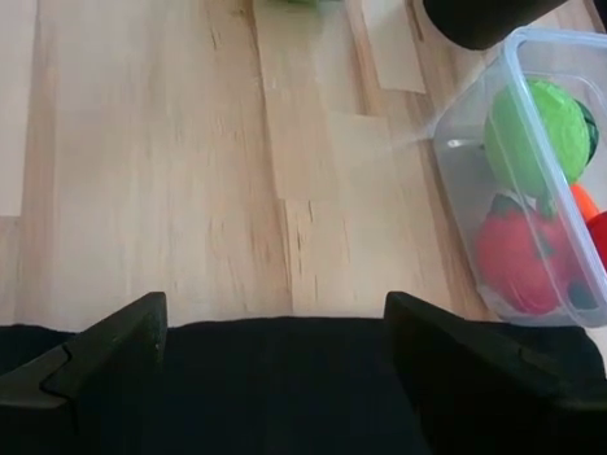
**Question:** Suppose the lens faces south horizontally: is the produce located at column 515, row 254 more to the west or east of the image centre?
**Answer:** west

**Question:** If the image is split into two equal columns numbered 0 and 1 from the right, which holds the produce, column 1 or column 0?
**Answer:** column 0

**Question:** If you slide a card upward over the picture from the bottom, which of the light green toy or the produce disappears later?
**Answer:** the light green toy

